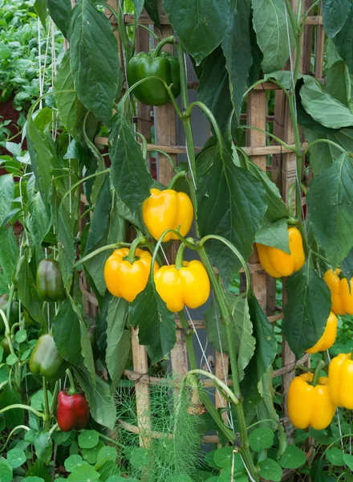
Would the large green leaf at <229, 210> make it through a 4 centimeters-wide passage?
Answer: no
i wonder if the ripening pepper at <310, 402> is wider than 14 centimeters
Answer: no
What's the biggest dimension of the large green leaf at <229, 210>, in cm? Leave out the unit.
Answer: 19
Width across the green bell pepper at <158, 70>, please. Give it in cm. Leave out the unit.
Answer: 8
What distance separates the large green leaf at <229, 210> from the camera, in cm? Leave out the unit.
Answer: 147
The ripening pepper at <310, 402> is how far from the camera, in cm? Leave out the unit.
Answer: 165
